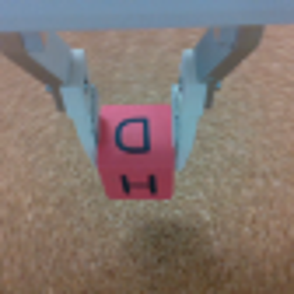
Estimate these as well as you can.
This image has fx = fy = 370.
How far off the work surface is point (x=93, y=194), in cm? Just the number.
0.0
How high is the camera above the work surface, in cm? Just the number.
23.8
